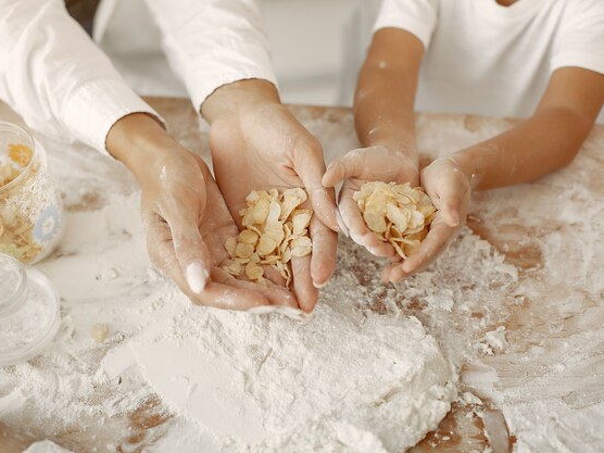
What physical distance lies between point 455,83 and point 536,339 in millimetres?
668

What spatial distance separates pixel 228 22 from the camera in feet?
3.71

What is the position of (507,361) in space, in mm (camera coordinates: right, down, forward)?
(272, 178, 853)

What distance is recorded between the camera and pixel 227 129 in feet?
3.31

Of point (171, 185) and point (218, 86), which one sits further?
point (218, 86)

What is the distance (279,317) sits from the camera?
865mm

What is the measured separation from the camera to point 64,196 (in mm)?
1030

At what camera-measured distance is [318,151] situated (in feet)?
3.03

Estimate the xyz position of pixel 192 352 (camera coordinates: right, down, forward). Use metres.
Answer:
(-0.14, 0.17, 0.85)

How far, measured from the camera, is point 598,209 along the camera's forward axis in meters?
1.02

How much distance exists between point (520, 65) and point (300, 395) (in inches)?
34.0

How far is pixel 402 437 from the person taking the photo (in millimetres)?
766

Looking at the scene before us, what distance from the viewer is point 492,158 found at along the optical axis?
3.26 ft

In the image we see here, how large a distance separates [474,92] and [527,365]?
2.31 ft

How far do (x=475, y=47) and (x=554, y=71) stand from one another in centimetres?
19

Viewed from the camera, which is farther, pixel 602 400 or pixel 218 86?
pixel 218 86

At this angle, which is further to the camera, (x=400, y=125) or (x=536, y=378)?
(x=400, y=125)

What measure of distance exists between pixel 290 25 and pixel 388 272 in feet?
5.59

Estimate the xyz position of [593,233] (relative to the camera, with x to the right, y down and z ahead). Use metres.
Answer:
(0.45, 0.01, 0.99)

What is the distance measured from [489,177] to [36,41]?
2.41 ft

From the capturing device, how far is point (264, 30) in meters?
1.18
